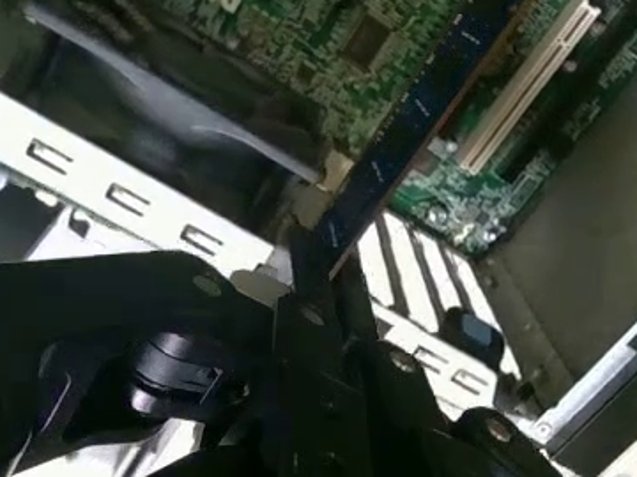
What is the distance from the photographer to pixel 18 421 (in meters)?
0.07

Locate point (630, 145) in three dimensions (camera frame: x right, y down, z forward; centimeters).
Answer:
(13.4, -3.9, 30.8)

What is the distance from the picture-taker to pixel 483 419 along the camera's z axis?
4.48 inches

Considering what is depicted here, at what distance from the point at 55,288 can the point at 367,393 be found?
0.166ft

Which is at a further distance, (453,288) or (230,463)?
(453,288)

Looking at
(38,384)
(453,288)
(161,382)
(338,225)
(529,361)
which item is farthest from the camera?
(453,288)

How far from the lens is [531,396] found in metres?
0.25

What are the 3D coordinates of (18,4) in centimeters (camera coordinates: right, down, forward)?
(-10.9, -8.5, 25.6)

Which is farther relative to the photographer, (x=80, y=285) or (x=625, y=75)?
(x=625, y=75)

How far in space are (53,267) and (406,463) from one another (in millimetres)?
55

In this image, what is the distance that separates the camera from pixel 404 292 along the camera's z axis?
0.26 metres

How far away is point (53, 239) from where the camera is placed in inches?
14.19

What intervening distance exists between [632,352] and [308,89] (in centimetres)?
18.7

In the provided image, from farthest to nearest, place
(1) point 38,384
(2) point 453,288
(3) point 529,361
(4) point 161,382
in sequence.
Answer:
(2) point 453,288 → (3) point 529,361 → (4) point 161,382 → (1) point 38,384

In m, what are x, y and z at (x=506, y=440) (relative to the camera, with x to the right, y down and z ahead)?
(0.030, 0.032, 0.111)

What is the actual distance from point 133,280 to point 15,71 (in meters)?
0.11

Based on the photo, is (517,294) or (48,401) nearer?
(48,401)

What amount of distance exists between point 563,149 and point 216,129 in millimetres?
212

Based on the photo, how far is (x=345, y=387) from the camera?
98mm

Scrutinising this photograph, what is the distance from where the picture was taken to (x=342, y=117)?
339mm

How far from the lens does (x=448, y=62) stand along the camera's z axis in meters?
0.15

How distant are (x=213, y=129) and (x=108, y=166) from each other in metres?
0.03

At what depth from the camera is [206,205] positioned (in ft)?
0.61
